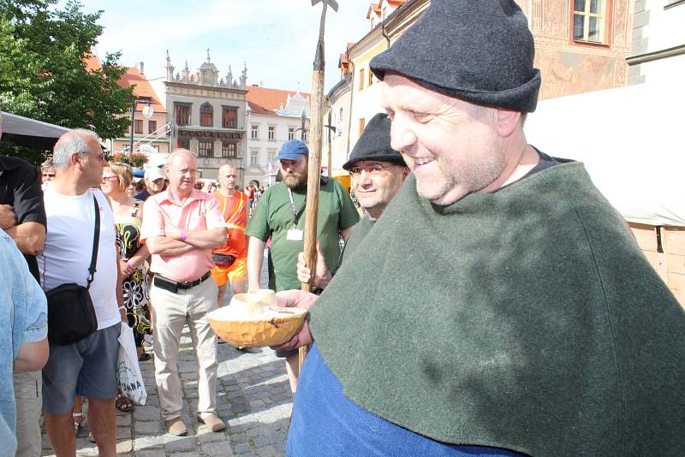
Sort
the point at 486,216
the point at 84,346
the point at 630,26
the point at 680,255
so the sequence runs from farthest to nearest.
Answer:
the point at 630,26
the point at 680,255
the point at 84,346
the point at 486,216

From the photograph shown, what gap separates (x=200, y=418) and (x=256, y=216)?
169 centimetres

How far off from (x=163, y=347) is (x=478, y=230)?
358cm

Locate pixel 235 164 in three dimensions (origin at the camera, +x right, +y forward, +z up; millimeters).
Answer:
(-12707, 63656, 7604)

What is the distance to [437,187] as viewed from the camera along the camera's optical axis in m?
1.27

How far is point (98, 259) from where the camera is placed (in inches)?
129

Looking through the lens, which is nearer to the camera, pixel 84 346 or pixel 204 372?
pixel 84 346

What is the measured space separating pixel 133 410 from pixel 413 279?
4.06 meters

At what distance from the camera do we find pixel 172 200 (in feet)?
14.5

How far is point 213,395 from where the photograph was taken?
4324mm

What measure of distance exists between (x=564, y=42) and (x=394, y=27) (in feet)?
34.6

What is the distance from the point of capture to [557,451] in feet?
3.54

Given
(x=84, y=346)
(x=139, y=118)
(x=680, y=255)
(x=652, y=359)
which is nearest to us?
(x=652, y=359)

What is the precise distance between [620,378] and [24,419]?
2.64 metres

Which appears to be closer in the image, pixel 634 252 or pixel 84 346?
pixel 634 252

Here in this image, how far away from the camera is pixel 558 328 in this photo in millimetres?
1068

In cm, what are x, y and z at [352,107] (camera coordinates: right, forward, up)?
(54, 2920, 663)

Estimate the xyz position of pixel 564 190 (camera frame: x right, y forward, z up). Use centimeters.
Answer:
(49, 117, 8)

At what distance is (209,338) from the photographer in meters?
4.34

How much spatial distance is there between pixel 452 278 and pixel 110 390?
9.15 feet

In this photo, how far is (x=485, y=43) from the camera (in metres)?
1.19

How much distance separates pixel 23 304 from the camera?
6.59 feet
